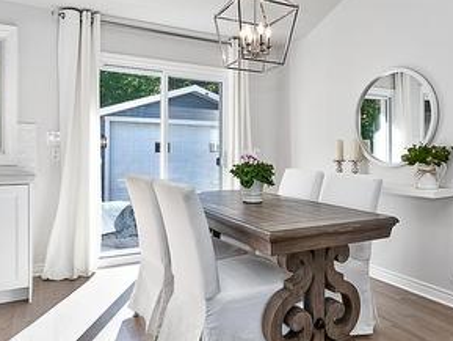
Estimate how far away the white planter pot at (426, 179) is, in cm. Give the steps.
Edge pixels: (426, 165), (426, 190)
Real span ~ 18.2 cm
Apparent span = 190 - 165 = 25 px
Focal length ~ 400 px
Distance = focal length * real span / apparent span = 400 * 18.2 / 25 = 291.2 cm
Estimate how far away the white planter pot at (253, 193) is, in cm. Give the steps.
Edge pixels: (240, 191), (263, 191)
Real span ~ 15.9 cm
Apparent span = 263 - 240 = 23 px
Distance = focal length * real span / apparent span = 400 * 15.9 / 23 = 276.5 cm
